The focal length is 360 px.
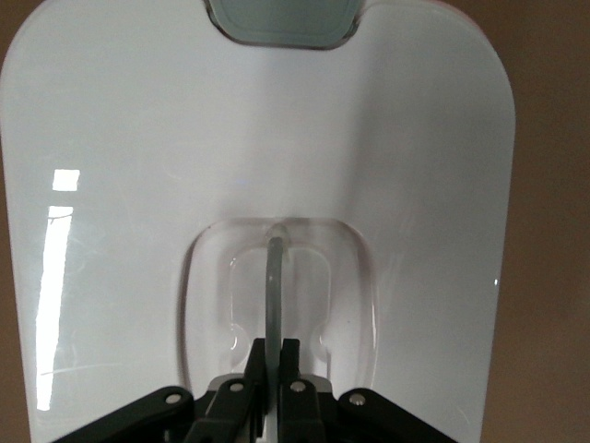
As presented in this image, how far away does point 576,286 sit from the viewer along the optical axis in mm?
354

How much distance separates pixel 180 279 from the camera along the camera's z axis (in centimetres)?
20.1

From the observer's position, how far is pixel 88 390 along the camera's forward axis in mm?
203

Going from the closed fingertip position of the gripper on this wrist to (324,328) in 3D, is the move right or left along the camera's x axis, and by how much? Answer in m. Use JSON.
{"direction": "right", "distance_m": 0.026}

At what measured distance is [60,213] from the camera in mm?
188

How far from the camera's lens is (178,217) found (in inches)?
7.72

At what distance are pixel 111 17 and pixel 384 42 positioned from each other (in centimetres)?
13.6

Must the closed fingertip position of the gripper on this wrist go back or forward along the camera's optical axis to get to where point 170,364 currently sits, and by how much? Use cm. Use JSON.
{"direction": "forward", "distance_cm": 4.0}

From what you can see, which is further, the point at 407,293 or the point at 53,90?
the point at 407,293

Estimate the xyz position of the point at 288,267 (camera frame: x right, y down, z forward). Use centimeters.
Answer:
(-0.6, 2.4, 20.4)

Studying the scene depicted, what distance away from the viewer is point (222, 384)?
0.120m

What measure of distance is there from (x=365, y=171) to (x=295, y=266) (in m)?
0.066

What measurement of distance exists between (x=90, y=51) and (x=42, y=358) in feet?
0.548

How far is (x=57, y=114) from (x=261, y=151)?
0.102m

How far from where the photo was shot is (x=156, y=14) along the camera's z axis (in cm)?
17.0

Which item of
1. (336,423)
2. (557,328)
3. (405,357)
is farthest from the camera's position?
(557,328)

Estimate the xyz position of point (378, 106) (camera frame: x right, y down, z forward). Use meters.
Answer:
(0.044, -0.064, 0.193)

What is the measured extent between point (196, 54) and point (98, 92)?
0.173 ft

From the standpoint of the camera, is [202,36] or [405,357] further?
[405,357]

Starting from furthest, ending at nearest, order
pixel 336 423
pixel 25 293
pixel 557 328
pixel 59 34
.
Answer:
pixel 557 328
pixel 25 293
pixel 59 34
pixel 336 423

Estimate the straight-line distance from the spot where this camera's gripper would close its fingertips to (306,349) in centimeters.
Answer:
4.8

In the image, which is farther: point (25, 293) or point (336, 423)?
point (25, 293)

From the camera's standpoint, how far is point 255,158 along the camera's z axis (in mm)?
191

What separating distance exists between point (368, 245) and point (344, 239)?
0.015 meters

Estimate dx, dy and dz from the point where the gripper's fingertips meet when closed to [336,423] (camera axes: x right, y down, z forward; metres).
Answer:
(0.022, -0.003, -0.057)

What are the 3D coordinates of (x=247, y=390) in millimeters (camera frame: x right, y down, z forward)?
(-16, 54, 116)

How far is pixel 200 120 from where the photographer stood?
18.5cm
